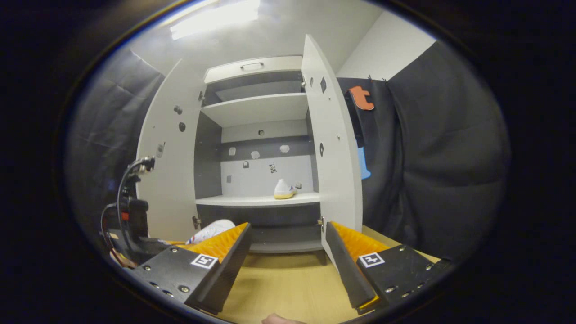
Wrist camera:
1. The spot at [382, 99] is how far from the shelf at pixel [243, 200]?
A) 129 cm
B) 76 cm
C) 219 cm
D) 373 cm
A
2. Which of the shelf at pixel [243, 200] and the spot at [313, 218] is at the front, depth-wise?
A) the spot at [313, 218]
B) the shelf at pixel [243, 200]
B
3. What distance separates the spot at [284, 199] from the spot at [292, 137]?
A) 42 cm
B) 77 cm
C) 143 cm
A
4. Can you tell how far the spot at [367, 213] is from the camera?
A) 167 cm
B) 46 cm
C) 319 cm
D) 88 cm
D
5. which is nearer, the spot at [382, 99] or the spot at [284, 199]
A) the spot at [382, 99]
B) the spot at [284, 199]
B
